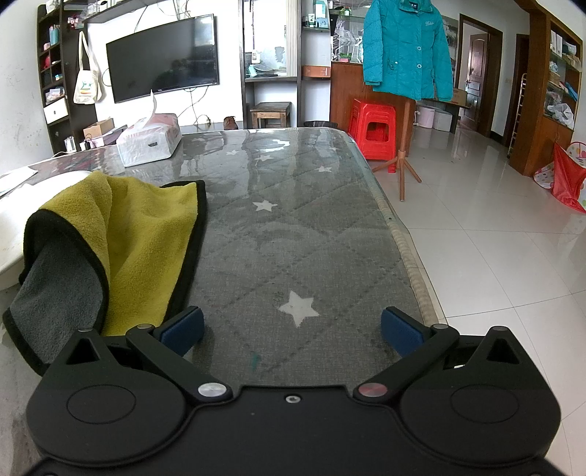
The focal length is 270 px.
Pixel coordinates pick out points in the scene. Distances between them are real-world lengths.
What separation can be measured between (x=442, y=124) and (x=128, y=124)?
409.5 cm

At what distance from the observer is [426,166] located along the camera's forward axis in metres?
2.27

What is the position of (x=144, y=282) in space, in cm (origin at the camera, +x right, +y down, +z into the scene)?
(-10.5, 2.8, 17.2)

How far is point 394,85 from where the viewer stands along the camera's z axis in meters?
1.27

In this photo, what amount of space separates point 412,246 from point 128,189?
271 mm

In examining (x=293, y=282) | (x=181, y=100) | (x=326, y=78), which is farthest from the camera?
(x=181, y=100)

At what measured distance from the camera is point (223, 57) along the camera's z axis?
1850 millimetres

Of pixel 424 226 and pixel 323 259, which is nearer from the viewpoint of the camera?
pixel 323 259

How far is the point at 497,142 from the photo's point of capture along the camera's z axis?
3.50 m

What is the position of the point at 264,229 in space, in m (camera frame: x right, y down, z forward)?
(-0.025, -0.011, 0.235)

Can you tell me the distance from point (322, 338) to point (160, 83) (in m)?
2.57

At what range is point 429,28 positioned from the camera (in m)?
1.07

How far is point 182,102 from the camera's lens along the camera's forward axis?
2.08 meters

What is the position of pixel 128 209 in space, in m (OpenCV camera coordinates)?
(-0.151, -0.030, 0.217)

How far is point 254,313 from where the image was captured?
163 millimetres

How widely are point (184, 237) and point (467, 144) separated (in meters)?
4.11

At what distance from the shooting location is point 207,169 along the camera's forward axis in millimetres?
347

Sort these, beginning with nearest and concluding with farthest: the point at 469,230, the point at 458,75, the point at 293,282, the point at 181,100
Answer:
the point at 293,282
the point at 469,230
the point at 181,100
the point at 458,75

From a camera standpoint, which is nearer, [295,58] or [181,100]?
[295,58]

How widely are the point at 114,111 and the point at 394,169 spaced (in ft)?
8.68

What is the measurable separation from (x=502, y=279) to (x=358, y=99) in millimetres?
1695

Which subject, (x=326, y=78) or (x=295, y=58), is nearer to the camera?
(x=295, y=58)

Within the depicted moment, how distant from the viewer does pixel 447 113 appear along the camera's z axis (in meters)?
3.24
